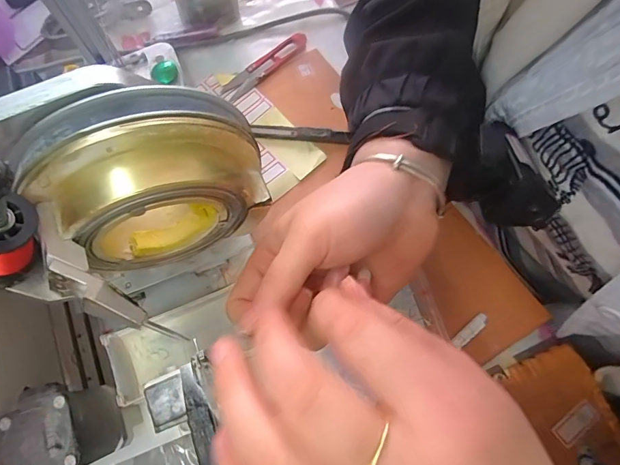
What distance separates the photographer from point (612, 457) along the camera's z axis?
0.970ft

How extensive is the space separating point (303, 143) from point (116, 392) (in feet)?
0.84

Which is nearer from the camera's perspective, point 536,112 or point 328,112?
point 536,112

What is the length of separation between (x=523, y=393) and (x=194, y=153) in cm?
28.8

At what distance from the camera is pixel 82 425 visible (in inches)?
8.23

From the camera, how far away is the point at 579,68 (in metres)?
0.20

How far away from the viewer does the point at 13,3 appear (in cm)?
41.4

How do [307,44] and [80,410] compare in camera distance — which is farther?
[307,44]

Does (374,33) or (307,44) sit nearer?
(374,33)

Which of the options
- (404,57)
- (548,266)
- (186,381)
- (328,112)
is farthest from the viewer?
(328,112)

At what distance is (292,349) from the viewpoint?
0.13 m

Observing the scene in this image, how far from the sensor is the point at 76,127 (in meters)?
0.15

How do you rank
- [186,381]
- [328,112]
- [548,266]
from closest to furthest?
[186,381], [548,266], [328,112]

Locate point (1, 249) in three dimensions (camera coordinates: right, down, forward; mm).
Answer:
(-118, 6, 141)

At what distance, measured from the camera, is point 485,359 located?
1.041 ft

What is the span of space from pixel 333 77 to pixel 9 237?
1.077 feet

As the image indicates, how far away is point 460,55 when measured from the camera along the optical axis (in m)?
0.25

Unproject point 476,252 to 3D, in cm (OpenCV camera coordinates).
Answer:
(13.8, 1.7, 34.8)

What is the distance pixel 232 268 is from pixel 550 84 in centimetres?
23.4

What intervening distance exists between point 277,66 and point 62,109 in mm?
285

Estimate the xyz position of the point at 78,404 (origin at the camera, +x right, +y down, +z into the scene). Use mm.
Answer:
(-131, 97, 213)

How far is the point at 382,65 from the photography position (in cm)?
25.9
